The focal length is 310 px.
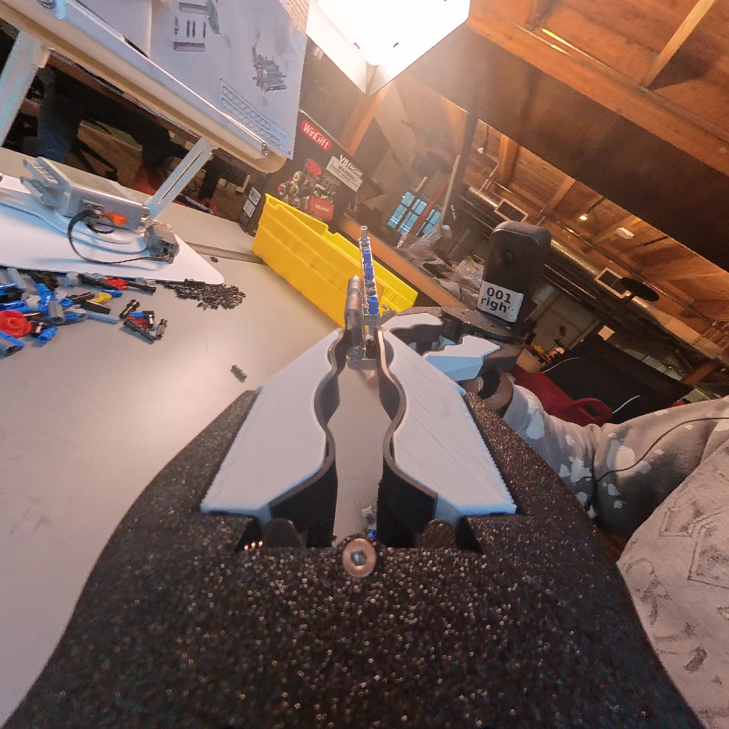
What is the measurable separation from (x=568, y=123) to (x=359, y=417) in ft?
15.193

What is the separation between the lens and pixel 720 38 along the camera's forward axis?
231.0 centimetres

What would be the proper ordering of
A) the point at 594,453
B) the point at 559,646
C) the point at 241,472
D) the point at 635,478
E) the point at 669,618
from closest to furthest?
the point at 559,646, the point at 241,472, the point at 669,618, the point at 635,478, the point at 594,453

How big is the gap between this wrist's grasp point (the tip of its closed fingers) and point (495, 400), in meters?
0.165

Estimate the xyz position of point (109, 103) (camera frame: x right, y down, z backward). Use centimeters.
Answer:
(-117.2, -120.1, -140.5)

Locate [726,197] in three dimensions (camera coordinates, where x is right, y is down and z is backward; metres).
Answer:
(3.451, -1.594, -2.916)

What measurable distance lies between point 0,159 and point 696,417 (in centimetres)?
77.3

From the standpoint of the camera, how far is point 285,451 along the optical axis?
0.076m

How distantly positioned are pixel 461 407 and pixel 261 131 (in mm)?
397

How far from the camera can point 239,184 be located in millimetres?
2160

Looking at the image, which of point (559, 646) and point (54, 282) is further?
point (54, 282)

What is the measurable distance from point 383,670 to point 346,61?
0.848m

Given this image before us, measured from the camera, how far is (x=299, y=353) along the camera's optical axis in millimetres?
373

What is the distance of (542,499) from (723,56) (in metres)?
4.356

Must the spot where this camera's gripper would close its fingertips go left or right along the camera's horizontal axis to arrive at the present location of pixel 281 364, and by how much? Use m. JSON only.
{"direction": "left", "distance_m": 0.090}

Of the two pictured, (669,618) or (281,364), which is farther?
(281,364)

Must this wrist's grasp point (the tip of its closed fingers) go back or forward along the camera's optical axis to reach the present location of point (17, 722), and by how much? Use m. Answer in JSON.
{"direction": "back", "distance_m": 0.113}

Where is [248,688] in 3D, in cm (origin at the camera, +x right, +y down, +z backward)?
(-1.5, 4.1, -3.9)

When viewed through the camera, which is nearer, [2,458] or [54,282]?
[2,458]

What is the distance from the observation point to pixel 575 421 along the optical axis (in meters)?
1.041

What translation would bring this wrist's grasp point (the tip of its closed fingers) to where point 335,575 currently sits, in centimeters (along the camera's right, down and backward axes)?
(-0.5, 4.9, 10.3)

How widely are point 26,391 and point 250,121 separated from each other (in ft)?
1.058

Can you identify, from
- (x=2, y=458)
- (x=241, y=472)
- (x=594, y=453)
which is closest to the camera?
(x=241, y=472)

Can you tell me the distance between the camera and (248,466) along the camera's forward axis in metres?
0.072

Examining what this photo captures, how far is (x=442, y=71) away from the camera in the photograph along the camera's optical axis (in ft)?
11.932

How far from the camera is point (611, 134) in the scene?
3207mm

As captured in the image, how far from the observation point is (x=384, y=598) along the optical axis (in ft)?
0.155
